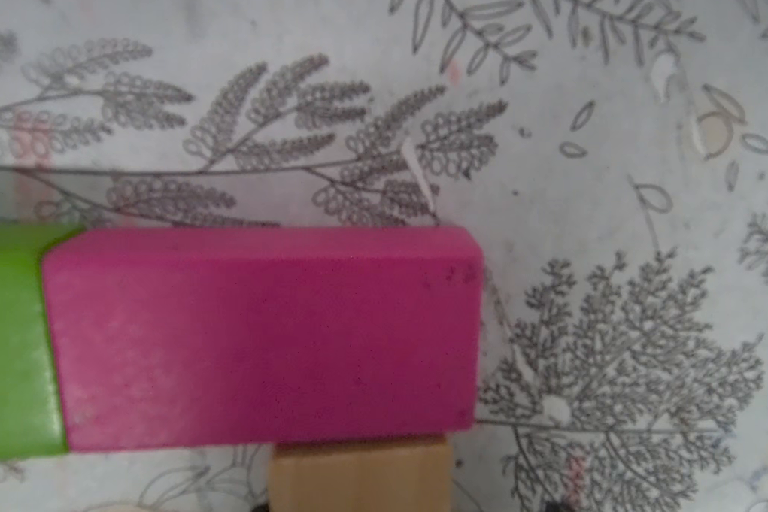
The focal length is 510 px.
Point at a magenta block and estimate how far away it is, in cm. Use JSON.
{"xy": [225, 336], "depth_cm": 7.2}
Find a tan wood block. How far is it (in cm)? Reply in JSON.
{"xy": [355, 496], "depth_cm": 8.2}
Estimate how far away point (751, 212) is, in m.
0.10
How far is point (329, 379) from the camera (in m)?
0.08
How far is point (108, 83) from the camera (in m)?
0.07
